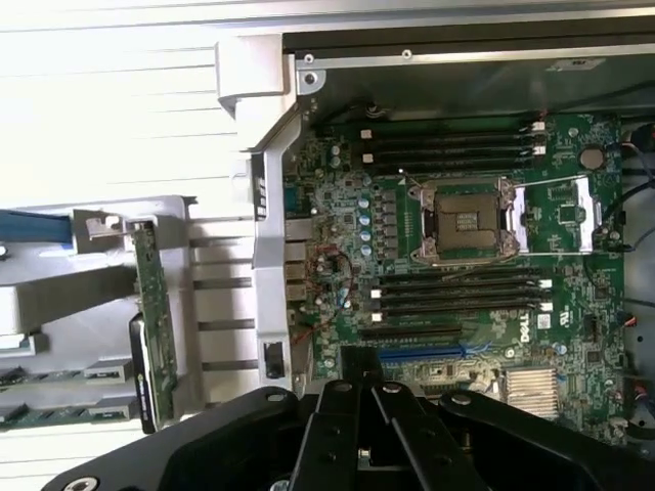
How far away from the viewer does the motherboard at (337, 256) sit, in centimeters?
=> 36.1 cm
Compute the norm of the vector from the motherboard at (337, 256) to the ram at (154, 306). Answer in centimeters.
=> 15.7 cm
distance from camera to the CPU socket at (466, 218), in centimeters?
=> 35.8 cm
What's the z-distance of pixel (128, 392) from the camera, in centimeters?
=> 37.6 cm
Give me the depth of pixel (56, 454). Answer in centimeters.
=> 38.7 cm
